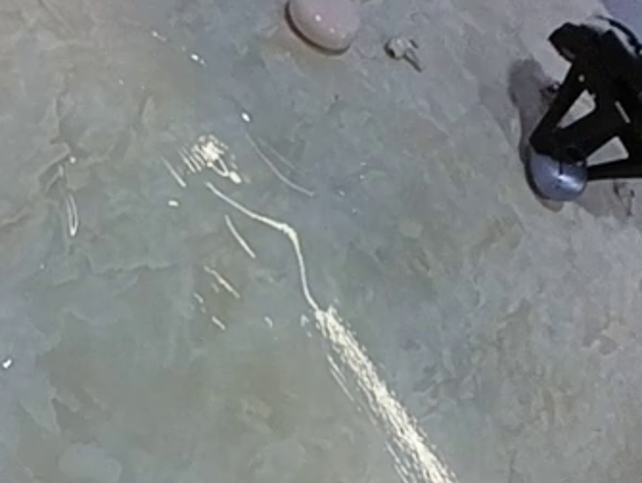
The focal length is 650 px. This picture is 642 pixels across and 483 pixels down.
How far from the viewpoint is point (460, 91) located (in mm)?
477

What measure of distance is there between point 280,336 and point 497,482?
0.16 meters

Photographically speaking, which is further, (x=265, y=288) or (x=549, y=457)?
(x=549, y=457)

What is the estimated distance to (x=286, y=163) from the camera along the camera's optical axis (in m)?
0.35

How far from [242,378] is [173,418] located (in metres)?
0.04

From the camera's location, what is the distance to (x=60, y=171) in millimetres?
281

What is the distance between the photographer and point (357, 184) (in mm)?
379

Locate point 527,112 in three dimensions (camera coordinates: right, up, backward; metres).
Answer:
(0.174, 0.108, -0.523)

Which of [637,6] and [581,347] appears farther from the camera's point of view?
[637,6]

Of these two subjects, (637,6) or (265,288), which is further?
(637,6)

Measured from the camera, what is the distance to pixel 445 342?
1.213 feet

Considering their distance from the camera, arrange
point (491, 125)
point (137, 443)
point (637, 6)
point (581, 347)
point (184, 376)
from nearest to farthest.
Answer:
point (137, 443)
point (184, 376)
point (581, 347)
point (491, 125)
point (637, 6)

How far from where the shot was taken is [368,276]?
35.6 cm

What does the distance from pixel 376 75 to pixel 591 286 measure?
22.9 cm

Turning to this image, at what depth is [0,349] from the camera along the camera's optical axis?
0.778 ft

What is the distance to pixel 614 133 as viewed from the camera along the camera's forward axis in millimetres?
437

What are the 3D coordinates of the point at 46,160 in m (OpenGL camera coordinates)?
(-0.125, 0.039, -0.280)

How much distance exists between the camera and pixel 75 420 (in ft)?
0.80

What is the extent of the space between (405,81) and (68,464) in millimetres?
330

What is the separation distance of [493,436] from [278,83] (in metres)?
0.24

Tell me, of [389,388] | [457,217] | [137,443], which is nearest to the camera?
[137,443]

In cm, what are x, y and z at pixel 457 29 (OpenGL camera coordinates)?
(11.5, 17.4, -51.4)

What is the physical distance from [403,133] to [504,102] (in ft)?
0.45
